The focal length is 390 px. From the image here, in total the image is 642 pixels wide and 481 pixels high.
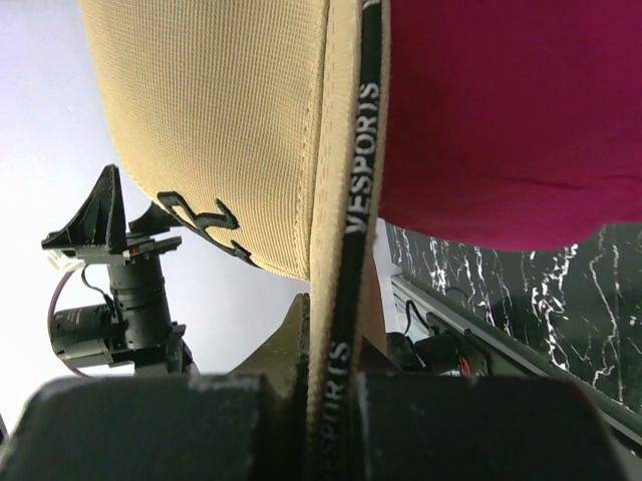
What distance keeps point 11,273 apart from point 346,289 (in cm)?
97.6

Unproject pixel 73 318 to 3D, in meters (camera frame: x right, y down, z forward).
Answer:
(-0.282, 0.082, 0.437)

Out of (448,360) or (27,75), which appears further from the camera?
(27,75)

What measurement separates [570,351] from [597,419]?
0.444 m

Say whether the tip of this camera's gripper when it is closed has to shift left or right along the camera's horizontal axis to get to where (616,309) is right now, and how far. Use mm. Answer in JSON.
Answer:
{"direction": "right", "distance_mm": 250}

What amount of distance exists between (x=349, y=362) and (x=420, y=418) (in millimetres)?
35

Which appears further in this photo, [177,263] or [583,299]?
[177,263]

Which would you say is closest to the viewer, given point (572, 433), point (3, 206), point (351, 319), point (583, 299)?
point (572, 433)

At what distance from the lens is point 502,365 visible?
1.739ft

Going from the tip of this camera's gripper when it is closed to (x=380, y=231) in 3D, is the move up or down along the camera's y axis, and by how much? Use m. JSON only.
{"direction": "up", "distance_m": 0.049}

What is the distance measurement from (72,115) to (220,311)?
1.622ft

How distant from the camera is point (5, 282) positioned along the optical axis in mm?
797

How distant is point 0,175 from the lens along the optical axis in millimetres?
760

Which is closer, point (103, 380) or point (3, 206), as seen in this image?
point (103, 380)

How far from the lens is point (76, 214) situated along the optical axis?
15.38 inches

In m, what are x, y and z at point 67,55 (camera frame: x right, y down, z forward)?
(-0.492, -0.362, 0.742)

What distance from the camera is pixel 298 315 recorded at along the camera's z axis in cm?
11.1

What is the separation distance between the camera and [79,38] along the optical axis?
0.740 metres

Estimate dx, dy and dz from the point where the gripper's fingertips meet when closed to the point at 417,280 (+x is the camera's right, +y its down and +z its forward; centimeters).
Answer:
(18.9, 5.2, 64.5)

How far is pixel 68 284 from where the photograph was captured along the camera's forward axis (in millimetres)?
813

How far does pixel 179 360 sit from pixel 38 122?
59.6 centimetres

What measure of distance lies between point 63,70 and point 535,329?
91.0 centimetres

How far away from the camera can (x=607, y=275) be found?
33.1cm

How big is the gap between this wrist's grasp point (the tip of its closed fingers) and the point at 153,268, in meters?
0.358

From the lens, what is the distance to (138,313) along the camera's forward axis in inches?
17.58

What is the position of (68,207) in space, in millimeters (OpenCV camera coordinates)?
(-522, -75, 793)

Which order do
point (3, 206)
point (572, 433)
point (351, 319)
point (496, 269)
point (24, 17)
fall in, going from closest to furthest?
1. point (572, 433)
2. point (351, 319)
3. point (496, 269)
4. point (24, 17)
5. point (3, 206)
